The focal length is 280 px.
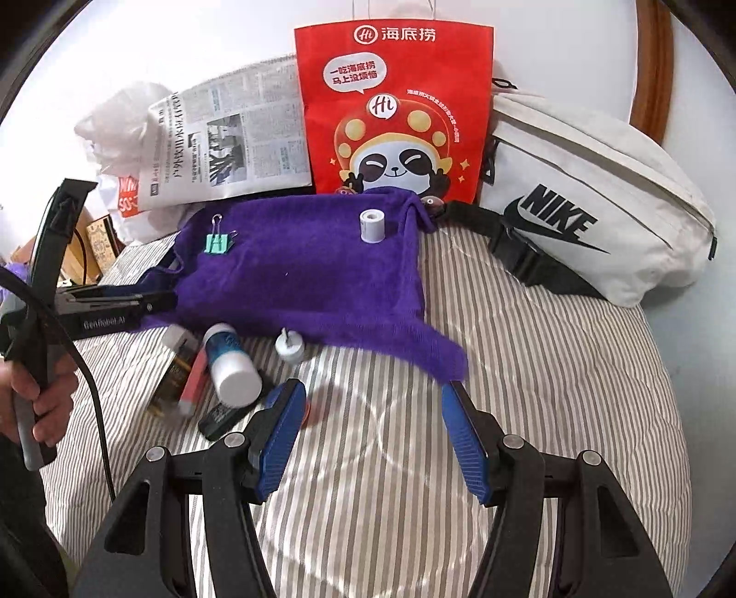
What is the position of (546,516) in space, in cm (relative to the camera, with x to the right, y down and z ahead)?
(12.7, 15.1, 13.9)

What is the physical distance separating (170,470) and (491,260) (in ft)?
1.135

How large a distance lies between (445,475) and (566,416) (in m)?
0.117

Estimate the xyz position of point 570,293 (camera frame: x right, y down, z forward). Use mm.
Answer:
(232, -22, 276)

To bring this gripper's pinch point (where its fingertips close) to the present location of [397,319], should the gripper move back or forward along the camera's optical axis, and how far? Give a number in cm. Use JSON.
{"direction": "forward", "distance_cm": 8.8}

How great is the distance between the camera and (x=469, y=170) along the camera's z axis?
32.0 centimetres

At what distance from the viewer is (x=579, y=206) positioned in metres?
0.234

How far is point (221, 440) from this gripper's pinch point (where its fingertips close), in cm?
7.5

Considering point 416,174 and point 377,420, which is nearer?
point 377,420

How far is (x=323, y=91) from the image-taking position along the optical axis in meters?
0.264

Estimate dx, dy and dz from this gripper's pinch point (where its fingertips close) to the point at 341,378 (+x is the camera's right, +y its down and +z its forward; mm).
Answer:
(-28, 18, 98)

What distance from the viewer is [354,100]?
0.271m

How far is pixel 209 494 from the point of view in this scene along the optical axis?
5.0 cm

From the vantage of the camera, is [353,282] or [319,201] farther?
[319,201]

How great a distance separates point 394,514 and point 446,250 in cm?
28.2

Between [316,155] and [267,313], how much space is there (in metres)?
0.235

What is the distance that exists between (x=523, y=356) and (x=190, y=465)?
0.834 feet

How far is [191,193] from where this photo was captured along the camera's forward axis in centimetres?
32.1

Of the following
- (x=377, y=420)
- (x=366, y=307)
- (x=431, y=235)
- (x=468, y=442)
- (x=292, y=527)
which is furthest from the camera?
(x=431, y=235)

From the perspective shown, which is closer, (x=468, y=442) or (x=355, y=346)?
(x=468, y=442)

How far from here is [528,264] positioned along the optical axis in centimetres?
27.4

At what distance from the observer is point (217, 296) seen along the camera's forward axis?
29.0cm

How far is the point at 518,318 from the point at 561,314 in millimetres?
60

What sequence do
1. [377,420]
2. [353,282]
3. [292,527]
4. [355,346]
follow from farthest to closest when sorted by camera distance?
[353,282]
[355,346]
[377,420]
[292,527]

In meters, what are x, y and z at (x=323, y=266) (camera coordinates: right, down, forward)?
(-0.056, -0.052, 0.311)

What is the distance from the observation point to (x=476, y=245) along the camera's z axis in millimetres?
335

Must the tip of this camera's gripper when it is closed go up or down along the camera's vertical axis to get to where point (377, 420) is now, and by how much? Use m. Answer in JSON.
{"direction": "down", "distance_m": 0.045}
